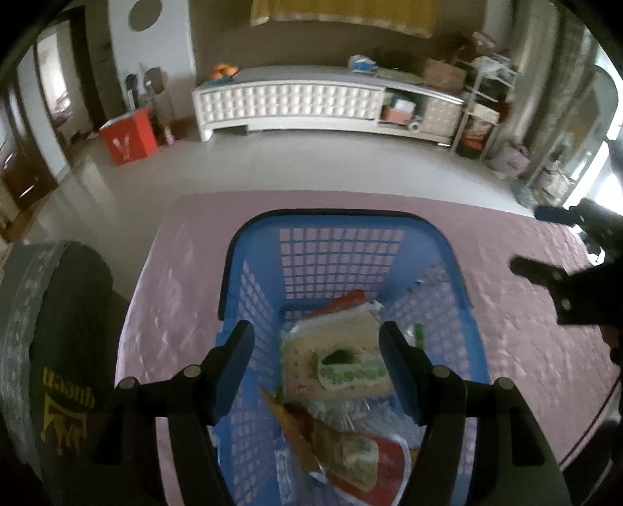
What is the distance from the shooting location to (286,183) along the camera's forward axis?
1.08 meters

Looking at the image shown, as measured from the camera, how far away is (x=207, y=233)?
320mm

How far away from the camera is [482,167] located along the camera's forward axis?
135.1cm

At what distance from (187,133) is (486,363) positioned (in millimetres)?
1910

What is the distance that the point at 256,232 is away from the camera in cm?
17.4

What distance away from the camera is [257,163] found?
1.17 meters

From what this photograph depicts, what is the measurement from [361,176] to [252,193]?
911 millimetres

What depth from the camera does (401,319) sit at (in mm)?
249

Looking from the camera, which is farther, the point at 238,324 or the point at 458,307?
the point at 458,307

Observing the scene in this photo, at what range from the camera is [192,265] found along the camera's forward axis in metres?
0.29

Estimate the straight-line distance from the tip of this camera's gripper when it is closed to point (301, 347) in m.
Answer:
0.08

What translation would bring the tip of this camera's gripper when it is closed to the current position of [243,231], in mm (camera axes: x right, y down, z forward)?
(-53, -58, 40)

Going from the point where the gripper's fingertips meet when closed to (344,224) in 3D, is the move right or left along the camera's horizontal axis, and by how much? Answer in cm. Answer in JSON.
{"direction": "right", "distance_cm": 2.3}

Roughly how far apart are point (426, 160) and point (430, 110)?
1.178 ft

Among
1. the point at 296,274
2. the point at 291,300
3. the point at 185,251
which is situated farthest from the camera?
the point at 185,251

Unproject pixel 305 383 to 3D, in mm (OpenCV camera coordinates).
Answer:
(-8, 100, 179)

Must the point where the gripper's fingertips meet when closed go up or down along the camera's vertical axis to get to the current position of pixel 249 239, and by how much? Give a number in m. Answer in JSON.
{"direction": "up", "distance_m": 0.051}

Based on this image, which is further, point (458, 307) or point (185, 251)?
point (185, 251)

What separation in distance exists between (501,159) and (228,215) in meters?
1.90

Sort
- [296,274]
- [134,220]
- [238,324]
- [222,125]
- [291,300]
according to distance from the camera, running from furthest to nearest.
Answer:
[222,125]
[134,220]
[291,300]
[296,274]
[238,324]

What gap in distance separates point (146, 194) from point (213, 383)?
4.559 feet

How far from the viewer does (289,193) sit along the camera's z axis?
1.209 feet

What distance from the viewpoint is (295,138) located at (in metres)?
1.31

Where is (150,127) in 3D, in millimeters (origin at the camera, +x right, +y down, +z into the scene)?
(-1141, -932, 1158)

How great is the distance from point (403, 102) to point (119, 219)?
5.862 feet

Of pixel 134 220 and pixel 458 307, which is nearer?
pixel 458 307

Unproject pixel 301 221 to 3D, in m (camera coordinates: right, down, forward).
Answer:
(-0.011, -0.032, 0.187)
